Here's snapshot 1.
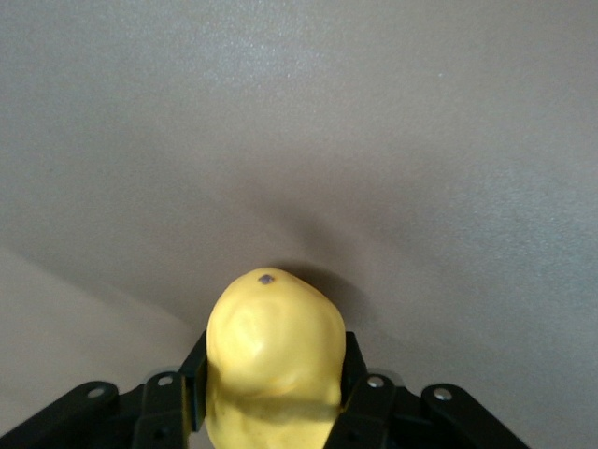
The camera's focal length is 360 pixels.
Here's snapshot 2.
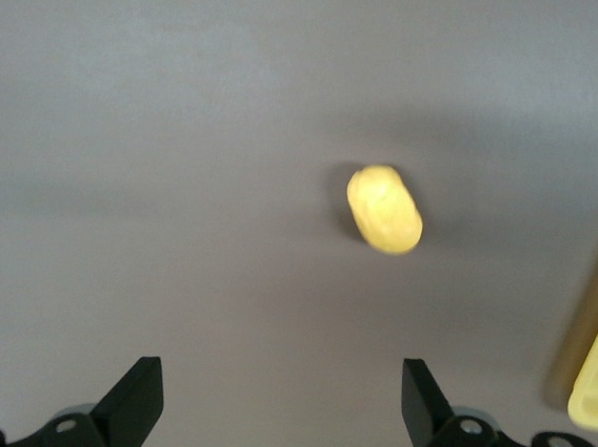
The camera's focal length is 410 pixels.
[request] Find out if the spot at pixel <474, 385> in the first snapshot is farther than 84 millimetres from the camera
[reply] yes
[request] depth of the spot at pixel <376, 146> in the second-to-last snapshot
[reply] About 136 millimetres from the camera.
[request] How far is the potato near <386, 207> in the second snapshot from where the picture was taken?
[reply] The potato near <386, 207> in the second snapshot sits about 348 millimetres away.
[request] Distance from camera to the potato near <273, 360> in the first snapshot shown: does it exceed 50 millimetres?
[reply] yes
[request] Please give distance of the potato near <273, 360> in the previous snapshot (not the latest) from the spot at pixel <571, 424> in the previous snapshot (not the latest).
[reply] My estimate is 139 millimetres.
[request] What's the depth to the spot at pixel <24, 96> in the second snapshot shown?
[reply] I'd say 404 millimetres.
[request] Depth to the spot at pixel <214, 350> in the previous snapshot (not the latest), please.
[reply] About 123 millimetres.
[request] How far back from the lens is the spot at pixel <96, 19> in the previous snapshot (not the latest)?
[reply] Its depth is about 138 millimetres.
